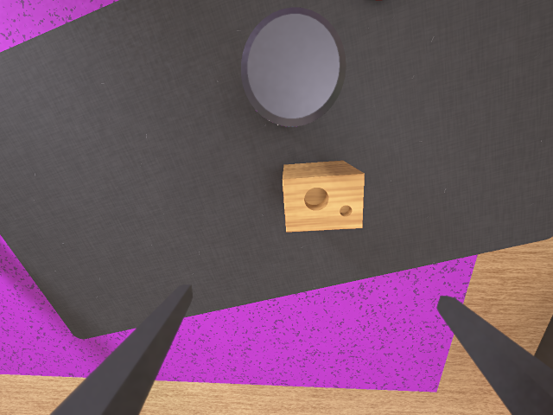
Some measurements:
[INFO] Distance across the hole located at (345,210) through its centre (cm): 1.0 cm
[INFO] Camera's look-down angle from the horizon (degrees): 71 deg
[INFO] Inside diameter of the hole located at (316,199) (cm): 2.0 cm
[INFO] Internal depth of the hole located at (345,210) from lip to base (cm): 0.9 cm
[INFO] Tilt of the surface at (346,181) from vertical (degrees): 90 deg
